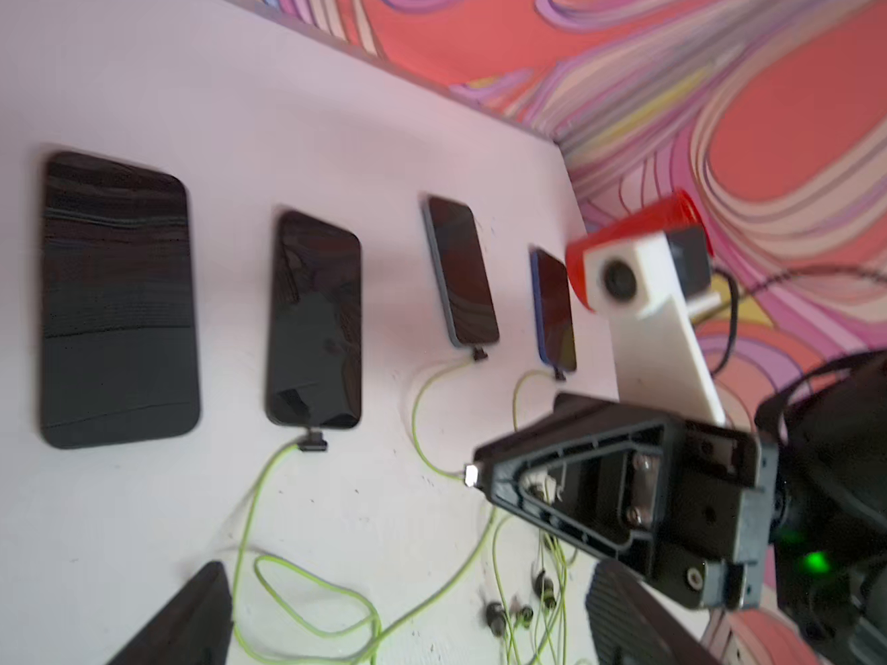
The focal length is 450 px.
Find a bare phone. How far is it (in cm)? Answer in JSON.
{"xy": [119, 299], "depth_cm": 24.0}
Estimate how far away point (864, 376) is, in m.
0.207
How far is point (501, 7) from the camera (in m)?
0.498
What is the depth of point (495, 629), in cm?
34.8
